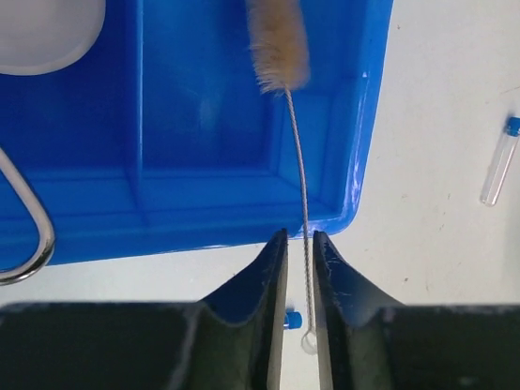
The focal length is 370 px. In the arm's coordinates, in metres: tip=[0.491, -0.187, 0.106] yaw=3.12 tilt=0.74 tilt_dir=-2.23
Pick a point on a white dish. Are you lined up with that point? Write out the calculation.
White dish: at (51, 7)
Spot straight below the gripper: (285, 230)
Offset right in the picture ~ -0.075 m
Offset up in the picture ~ 0.089 m
Picture right, in the arm's axes = (cos(yaw), sin(yaw)) = (cos(3.12), sin(3.12)) = (-1.000, 0.022)
Picture up, in the arm's axes = (-sin(yaw), cos(yaw)) = (-0.022, -1.000)
Move = offset right * picture right + offset up * picture up = -0.075 * (-1.000, 0.022) + 0.089 * (-0.022, -1.000) = (0.073, -0.091) m
Goal = tip + move = (0.491, -0.187) + (0.073, -0.091) = (0.564, -0.278) m
Distance to move = sqrt(0.073**2 + (-0.091)**2) = 0.117 m
Lined up (within 0.02 m)? 0.117 >= 0.02, so no
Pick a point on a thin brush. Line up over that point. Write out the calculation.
Thin brush: at (276, 26)
Spot straight below the gripper: (285, 230)
Offset right in the picture ~ 0.006 m, ignoring height (the point only appears left of the landing spot because of the viewpoint)
Offset up in the picture ~ 0.084 m
Picture right, in the arm's axes = (cos(yaw), sin(yaw)) = (cos(3.12), sin(3.12)) = (-1.000, 0.022)
Picture up, in the arm's axes = (-sin(yaw), cos(yaw)) = (-0.022, -1.000)
Move = offset right * picture right + offset up * picture up = 0.006 * (-1.000, 0.022) + 0.084 * (-0.022, -1.000) = (-0.008, -0.084) m
Goal = tip + move = (0.491, -0.187) + (-0.008, -0.084) = (0.483, -0.271) m
Distance to move = sqrt((-0.008)**2 + (-0.084)**2) = 0.084 m
Already lined up (within 0.02 m)? 0.084 >= 0.02, so no
